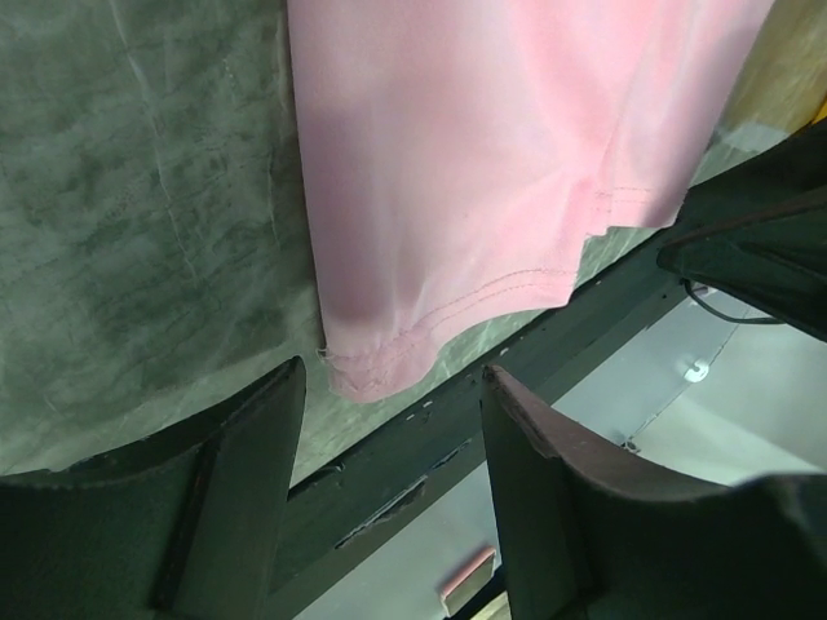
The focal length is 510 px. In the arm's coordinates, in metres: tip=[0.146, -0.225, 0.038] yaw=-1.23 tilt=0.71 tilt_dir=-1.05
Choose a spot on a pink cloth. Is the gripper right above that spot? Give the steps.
Pink cloth: at (478, 134)
Where the gripper would land: (362, 344)
Error right in the picture ~ 0.052 m
Error up in the picture ~ 0.051 m
Picture right, in the arm's axes = (cos(yaw), sin(yaw)) = (cos(-1.23), sin(-1.23)) = (0.334, -0.942)
Picture up, in the arm's axes = (-sin(yaw), cos(yaw)) = (0.942, 0.334)
Move = error right * picture right + error up * picture up = 0.052 * (0.334, -0.942) + 0.051 * (0.942, 0.334) = (0.065, -0.032) m
Goal = tip + move = (0.146, -0.225) + (0.065, -0.032) = (0.211, -0.257) m
Distance to move = sqrt(0.065**2 + (-0.032)**2) = 0.072 m
Lined up (within 0.02 m)? 0.072 >= 0.02, so no
